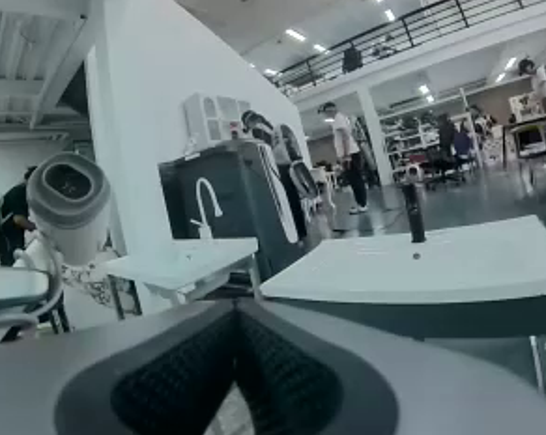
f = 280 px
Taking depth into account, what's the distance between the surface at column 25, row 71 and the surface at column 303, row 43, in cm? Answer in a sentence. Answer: The vector from the surface at column 25, row 71 to the surface at column 303, row 43 has a length of 734.5 centimetres.
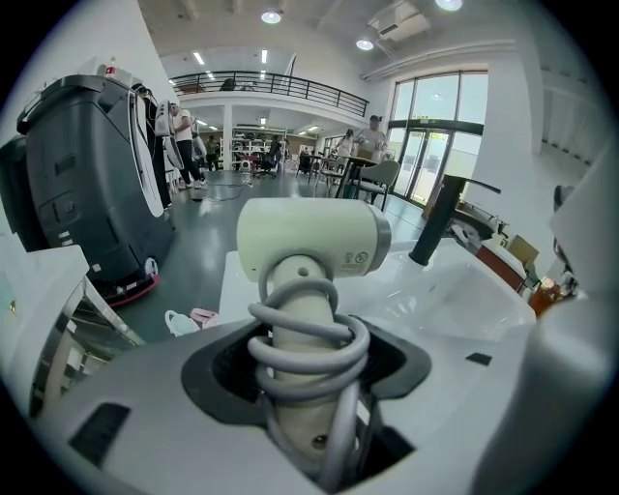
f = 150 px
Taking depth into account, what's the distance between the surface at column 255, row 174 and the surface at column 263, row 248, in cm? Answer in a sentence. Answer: The vector from the surface at column 255, row 174 to the surface at column 263, row 248 has a length of 434.0 centimetres.
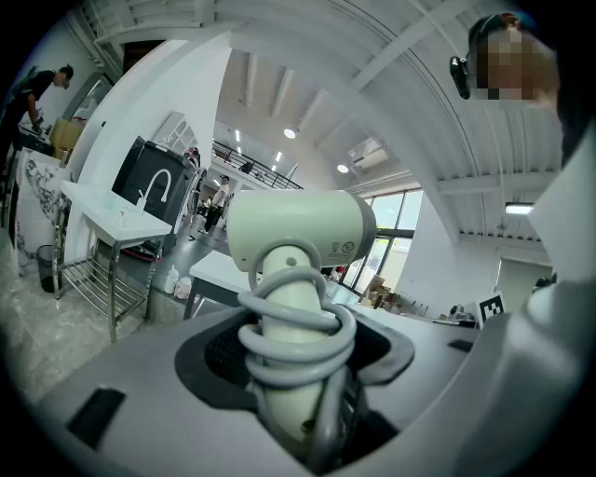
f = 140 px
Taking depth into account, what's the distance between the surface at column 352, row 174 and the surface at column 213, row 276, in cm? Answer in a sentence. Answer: The vector from the surface at column 352, row 174 to the surface at column 213, row 276 has a length of 770.8 centimetres.
